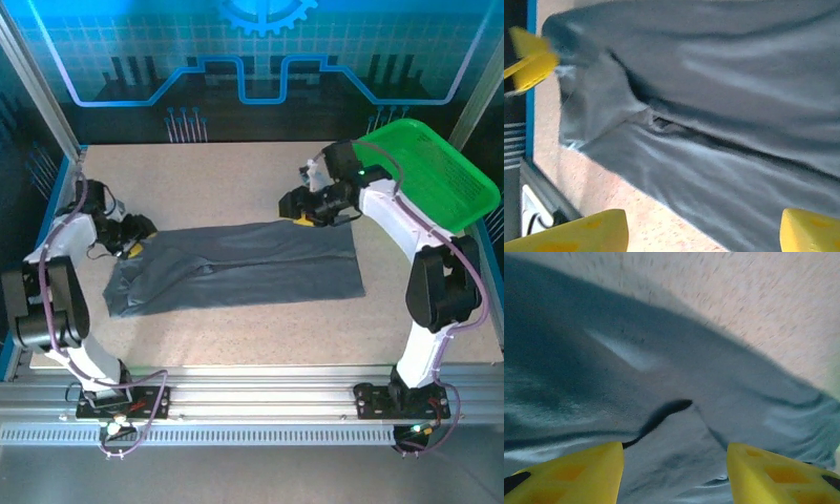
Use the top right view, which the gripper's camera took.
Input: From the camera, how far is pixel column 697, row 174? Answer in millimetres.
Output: 312 millimeters.
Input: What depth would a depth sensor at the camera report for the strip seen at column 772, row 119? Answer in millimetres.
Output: 239 millimeters.
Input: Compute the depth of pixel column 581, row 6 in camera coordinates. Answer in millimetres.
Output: 453 millimeters.
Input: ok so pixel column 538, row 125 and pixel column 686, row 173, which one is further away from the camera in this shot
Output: Pixel column 538, row 125.
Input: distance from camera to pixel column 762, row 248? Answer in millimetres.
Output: 264 millimeters.
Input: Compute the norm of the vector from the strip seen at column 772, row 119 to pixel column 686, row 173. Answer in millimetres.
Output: 124 millimeters.
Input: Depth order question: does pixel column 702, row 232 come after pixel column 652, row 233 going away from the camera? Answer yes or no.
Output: No.
